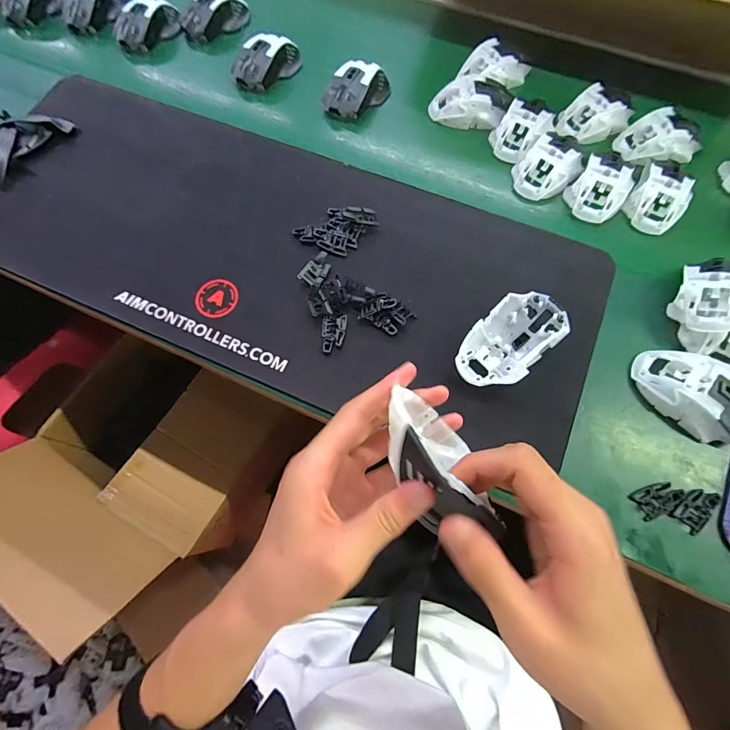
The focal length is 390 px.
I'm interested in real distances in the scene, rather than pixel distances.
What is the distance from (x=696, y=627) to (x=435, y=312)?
1.304 metres

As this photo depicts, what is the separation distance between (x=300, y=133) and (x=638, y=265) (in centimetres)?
46.9

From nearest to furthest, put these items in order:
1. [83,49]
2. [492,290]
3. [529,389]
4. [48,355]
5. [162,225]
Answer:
[529,389] → [492,290] → [162,225] → [83,49] → [48,355]

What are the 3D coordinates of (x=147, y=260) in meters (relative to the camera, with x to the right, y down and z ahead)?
(-0.259, -0.125, 0.467)

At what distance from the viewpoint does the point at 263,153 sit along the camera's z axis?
517 mm

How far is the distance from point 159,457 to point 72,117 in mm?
541

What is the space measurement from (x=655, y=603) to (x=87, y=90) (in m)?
1.562

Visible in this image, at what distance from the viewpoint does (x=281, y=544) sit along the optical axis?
0.687 feet

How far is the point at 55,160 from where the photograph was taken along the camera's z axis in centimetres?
52.9

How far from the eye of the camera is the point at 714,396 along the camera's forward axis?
0.365 meters

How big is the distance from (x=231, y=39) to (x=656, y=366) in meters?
0.791

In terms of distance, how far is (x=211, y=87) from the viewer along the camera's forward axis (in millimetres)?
597

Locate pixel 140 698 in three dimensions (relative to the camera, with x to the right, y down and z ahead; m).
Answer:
(-0.135, 0.201, 0.235)

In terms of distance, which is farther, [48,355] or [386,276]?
[48,355]

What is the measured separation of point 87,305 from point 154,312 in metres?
0.075

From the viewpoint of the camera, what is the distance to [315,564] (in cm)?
19.6

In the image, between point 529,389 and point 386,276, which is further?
point 386,276

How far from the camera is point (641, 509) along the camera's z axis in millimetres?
365

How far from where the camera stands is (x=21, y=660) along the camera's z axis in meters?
0.825

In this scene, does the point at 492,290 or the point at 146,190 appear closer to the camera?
the point at 492,290

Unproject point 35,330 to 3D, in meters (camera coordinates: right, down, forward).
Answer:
(-0.591, -0.063, 0.701)

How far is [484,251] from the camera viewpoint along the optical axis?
45.6 centimetres

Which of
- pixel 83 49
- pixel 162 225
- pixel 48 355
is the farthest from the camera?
pixel 48 355
